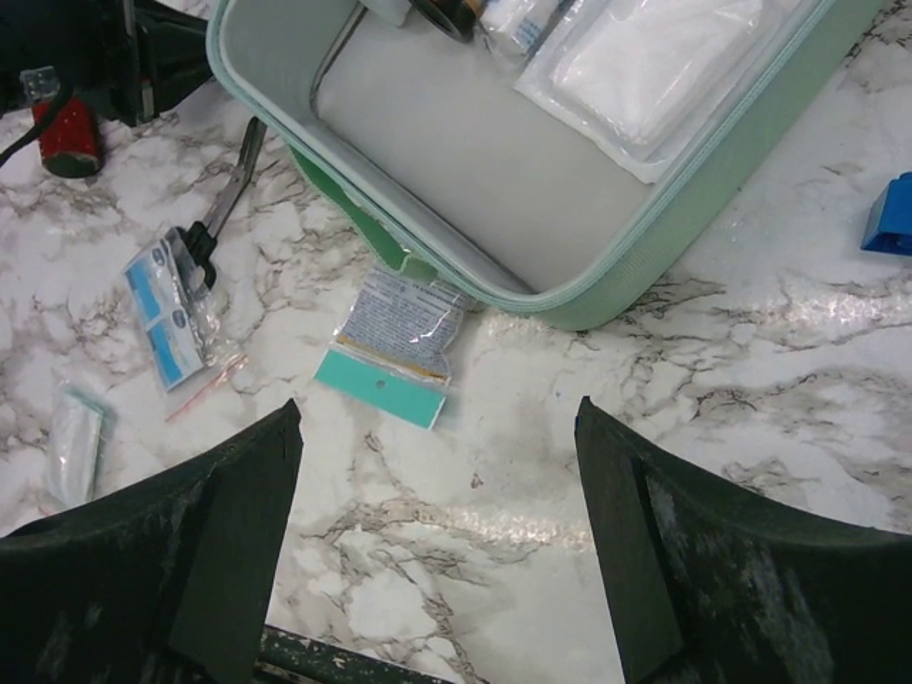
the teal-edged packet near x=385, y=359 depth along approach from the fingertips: 11 centimetres
